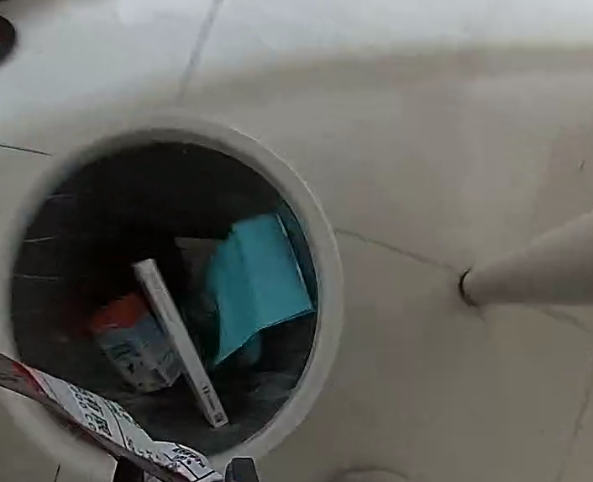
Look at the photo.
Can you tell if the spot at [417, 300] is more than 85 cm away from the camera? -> no
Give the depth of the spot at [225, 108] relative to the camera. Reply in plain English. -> 63.3 cm, roughly.
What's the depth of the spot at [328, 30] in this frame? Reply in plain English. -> Close to 65.3 cm.
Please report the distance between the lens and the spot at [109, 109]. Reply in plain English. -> It's roughly 64.0 cm from the lens.
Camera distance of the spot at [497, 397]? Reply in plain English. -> About 56.0 cm from the camera.
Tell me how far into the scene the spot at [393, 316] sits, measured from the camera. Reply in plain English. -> I'd say 57.9 cm.
